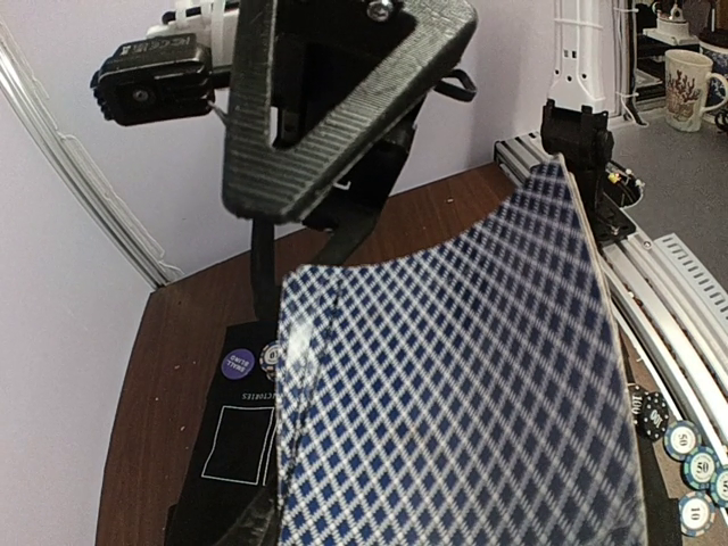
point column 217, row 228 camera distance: 68.6 cm
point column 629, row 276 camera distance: 38.0 cm
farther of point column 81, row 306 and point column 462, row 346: point column 81, row 306
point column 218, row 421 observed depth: 41.5 cm
